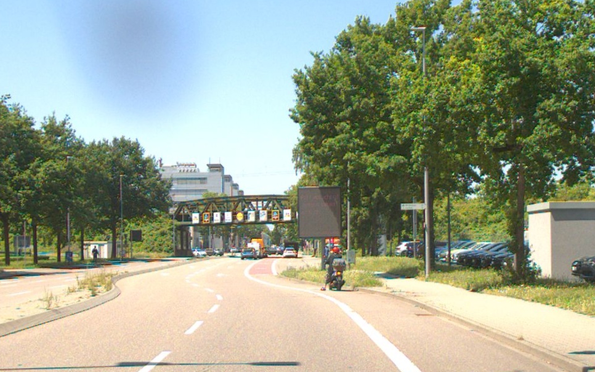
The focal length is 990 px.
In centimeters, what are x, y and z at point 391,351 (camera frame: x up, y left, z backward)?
(-233, -138, -1448)

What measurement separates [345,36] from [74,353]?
41.1m

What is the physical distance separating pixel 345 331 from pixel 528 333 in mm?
3632

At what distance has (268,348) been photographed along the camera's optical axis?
49.3 ft

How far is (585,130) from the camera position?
1127 inches

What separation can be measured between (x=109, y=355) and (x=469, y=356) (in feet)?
16.8

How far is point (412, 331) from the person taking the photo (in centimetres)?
1801

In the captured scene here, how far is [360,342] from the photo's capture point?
16.1 meters

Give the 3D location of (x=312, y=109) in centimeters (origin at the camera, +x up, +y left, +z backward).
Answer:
(347, -74, -4816)

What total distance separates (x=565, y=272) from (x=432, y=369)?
24.2 m

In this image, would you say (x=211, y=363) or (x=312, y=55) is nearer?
(x=211, y=363)

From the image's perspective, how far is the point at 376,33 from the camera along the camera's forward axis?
5302 cm

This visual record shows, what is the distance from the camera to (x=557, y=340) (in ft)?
48.4

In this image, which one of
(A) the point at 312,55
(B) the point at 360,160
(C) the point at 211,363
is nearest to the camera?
(C) the point at 211,363

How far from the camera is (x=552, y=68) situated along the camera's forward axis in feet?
90.4

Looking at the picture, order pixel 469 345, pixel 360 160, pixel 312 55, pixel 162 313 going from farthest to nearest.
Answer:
pixel 312 55 > pixel 360 160 > pixel 162 313 > pixel 469 345

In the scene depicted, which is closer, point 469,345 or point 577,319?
point 469,345

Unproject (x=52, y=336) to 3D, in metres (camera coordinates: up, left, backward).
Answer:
(-2.50, 4.27, -17.27)

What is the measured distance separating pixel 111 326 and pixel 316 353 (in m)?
6.37

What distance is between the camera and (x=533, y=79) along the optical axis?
2872cm

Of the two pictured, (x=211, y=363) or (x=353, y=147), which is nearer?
(x=211, y=363)

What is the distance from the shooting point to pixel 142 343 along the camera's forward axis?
15.8m

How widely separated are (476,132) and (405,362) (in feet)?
60.8
